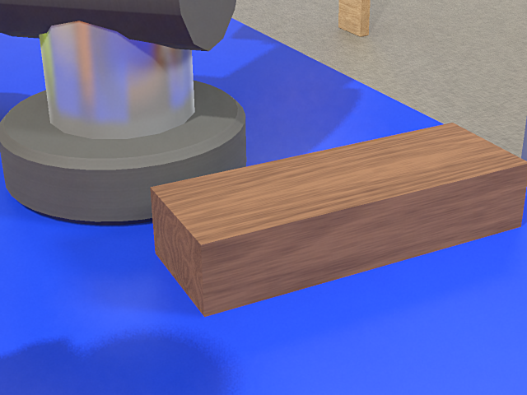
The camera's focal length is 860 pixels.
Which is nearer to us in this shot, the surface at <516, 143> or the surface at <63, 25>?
surface at <63, 25>
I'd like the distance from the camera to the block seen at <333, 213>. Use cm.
35.3
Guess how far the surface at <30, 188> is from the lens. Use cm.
41.6
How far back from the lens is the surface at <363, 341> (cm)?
32.9
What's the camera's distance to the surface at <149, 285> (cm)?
36.6
